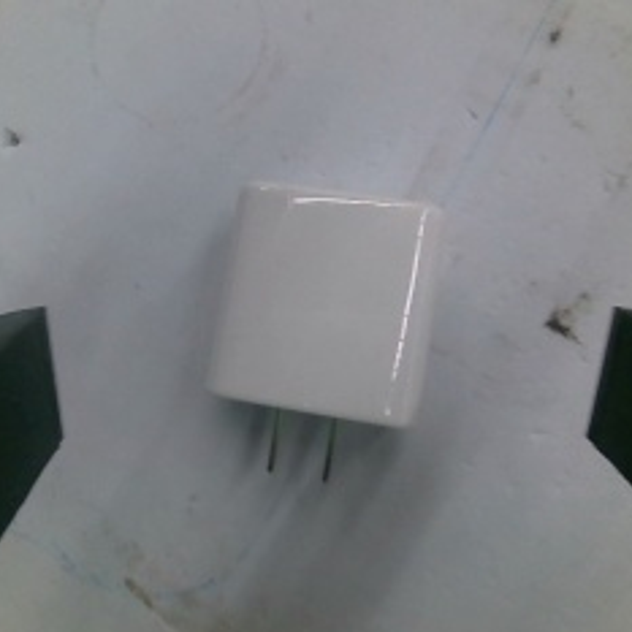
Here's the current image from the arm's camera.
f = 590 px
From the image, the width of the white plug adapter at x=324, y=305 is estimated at 4.4 centimetres.
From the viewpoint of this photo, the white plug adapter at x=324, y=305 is 12.3 centimetres away.
